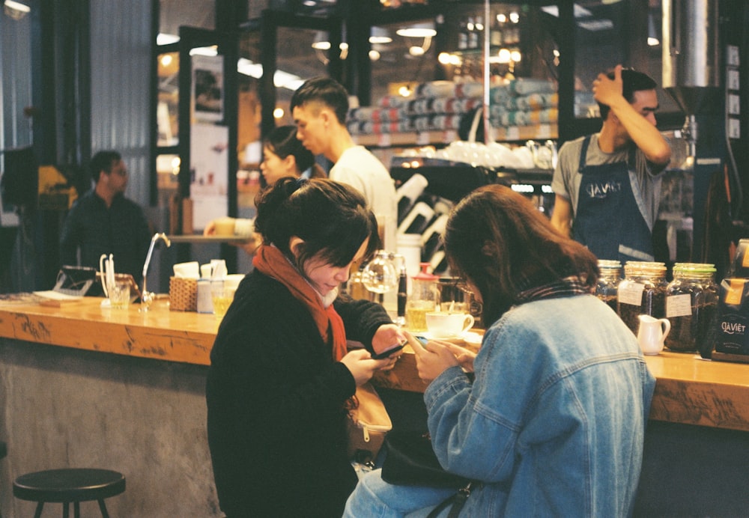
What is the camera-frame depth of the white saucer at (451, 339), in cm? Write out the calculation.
Edge pixels: (418, 340), (482, 336)
Real span across the line of sight ~ 18.9 cm
Span in the image = sqrt((482 - 418)**2 + (340 - 336)**2) = 64 px
Focal length ~ 850 px
Depth = focal length * real span / span in the image = 850 * 18.9 / 64 = 251.0 cm
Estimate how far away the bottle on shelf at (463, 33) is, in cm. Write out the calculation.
Edge pixels: (463, 20), (462, 49)
Real span across the line of sight ~ 21.7 cm
Span in the image = sqrt((463 - 462)**2 + (49 - 20)**2) = 29 px
Depth = focal length * real span / span in the image = 850 * 21.7 / 29 = 636.0 cm
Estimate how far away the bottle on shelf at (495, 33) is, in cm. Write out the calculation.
Edge pixels: (495, 16), (496, 46)
Real span across the line of sight ~ 21.0 cm
Span in the image = sqrt((496 - 495)**2 + (46 - 16)**2) = 30 px
Depth = focal length * real span / span in the image = 850 * 21.0 / 30 = 595.0 cm
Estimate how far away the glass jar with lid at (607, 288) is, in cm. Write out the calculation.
Edge pixels: (620, 261), (615, 312)
Real span across the line of sight ~ 15.3 cm
Span in the image = sqrt((620 - 615)**2 + (312 - 261)**2) = 51 px
Depth = focal length * real span / span in the image = 850 * 15.3 / 51 = 255.0 cm
